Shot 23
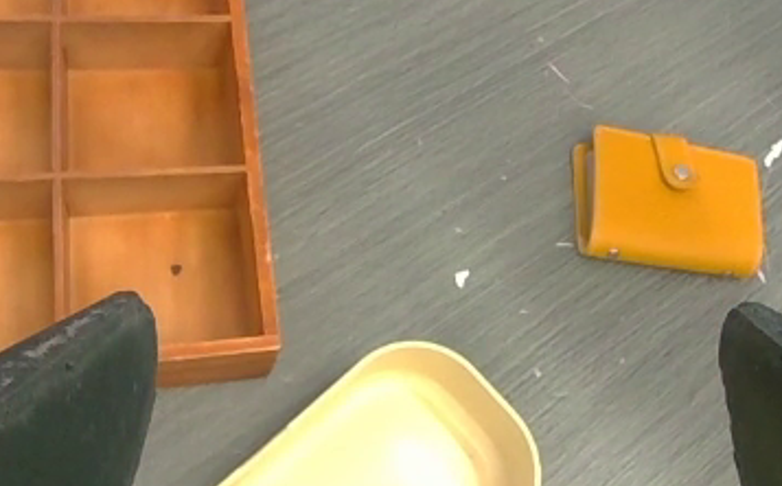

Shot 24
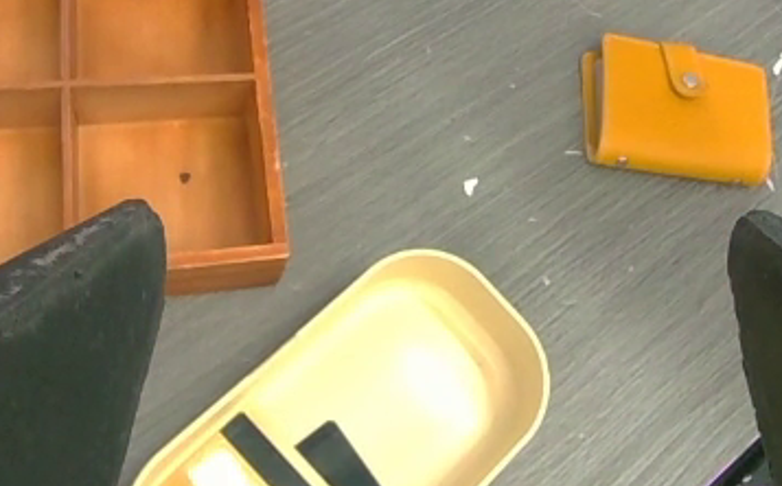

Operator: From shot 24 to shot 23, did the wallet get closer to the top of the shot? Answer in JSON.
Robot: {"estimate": "no"}
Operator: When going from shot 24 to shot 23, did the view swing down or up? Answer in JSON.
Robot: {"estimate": "up"}
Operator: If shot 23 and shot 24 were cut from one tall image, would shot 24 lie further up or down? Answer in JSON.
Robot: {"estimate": "down"}
